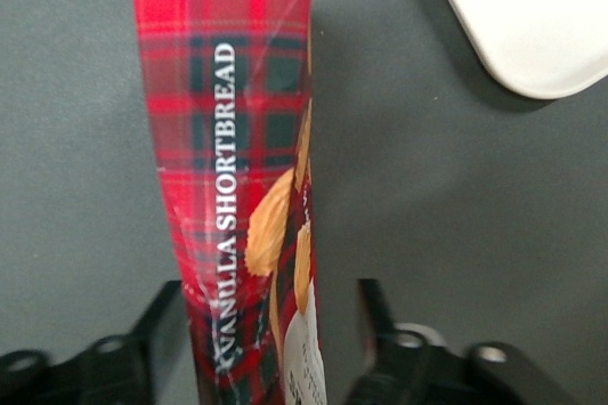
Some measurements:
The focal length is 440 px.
Relative to the camera, the box near column 238, row 170 sits at a depth of 9.5 centimeters.
To be aimed dead at the box near column 238, row 170, I should move in my camera view up.
